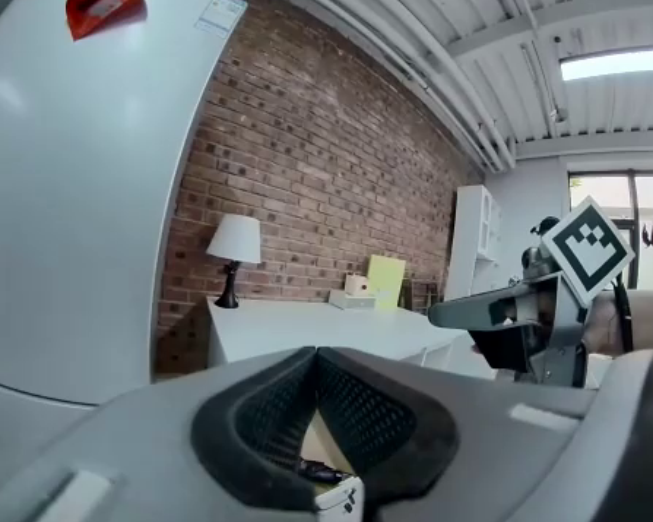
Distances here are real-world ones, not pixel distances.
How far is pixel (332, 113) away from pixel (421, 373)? Roughly 137.3 cm in a straight line.
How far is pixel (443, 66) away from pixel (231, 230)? Roughly 210.5 cm in a straight line.
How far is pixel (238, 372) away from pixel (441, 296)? Roughly 238.3 cm in a straight line.
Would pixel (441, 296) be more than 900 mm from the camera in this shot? Yes
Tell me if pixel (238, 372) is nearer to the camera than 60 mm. No
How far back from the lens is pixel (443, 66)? It's roughly 133.6 cm from the lens.
